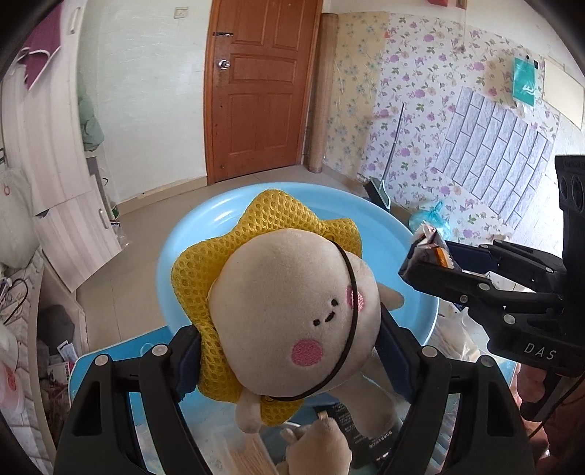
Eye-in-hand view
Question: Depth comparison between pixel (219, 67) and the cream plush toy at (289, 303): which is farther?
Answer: pixel (219, 67)

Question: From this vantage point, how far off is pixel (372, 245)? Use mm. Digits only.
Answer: 256

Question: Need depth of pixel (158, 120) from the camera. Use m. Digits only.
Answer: 1.02

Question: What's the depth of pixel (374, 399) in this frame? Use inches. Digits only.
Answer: 3

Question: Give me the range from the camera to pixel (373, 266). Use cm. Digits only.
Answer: 25

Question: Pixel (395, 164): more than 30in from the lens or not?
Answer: Yes

